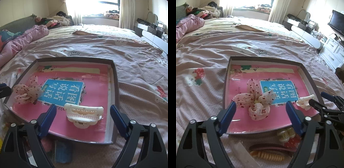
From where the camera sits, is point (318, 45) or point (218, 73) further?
point (318, 45)

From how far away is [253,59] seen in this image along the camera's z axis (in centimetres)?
27.1

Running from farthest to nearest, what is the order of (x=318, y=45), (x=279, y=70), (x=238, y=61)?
(x=318, y=45) → (x=279, y=70) → (x=238, y=61)

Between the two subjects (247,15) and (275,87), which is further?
(247,15)

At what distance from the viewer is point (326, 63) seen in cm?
53.1

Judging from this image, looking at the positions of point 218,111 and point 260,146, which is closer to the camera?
point 260,146

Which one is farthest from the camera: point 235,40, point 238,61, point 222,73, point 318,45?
point 318,45

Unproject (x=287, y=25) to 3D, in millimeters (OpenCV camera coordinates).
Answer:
(863, -1866, 1916)

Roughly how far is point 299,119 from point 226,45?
0.390 meters

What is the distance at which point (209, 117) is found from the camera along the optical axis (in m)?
0.148

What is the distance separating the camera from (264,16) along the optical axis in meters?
1.906

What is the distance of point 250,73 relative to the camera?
0.262 meters

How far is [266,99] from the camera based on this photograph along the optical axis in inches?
7.14

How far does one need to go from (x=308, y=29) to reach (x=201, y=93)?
243.1 cm

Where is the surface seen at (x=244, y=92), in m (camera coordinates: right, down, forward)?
(-0.043, 0.022, 0.213)

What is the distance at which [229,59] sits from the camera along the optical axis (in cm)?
22.9

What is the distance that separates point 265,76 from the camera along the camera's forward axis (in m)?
0.267

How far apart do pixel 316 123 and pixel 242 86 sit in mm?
199

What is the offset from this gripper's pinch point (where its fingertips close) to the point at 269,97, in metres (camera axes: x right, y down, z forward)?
(0.022, 0.001, 0.056)

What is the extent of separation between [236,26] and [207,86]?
0.711 metres

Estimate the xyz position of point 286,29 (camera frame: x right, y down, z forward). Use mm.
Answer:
(466, -979, 1120)

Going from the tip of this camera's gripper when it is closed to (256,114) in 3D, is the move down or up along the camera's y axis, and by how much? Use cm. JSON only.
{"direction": "down", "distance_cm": 2.9}

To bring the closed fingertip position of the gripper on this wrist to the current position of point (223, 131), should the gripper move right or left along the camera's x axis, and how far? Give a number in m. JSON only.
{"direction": "left", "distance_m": 0.039}

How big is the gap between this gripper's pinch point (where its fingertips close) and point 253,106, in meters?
0.043

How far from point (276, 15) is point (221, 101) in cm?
280.7

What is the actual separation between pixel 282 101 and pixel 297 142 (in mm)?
130

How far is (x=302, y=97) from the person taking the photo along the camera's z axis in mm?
212
